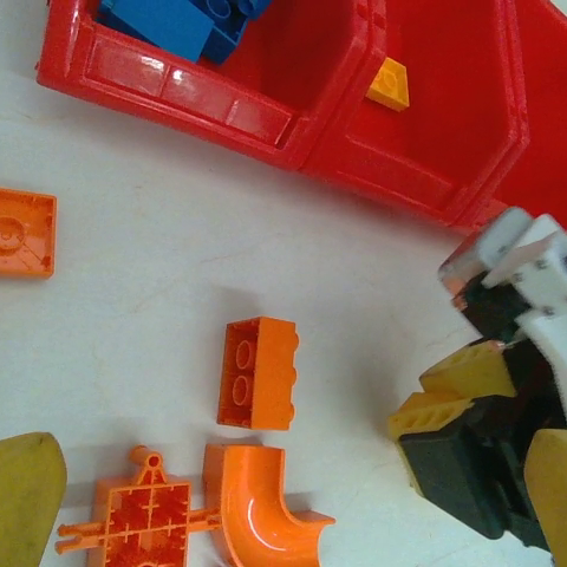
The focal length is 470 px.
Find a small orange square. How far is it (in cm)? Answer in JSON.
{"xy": [4, 225], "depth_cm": 17.3}
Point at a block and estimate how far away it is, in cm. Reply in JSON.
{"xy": [389, 89], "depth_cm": 31.4}
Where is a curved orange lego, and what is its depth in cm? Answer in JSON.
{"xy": [260, 534], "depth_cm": 20.5}
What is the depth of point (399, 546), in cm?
26.6
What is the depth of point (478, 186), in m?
0.282
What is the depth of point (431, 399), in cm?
25.3
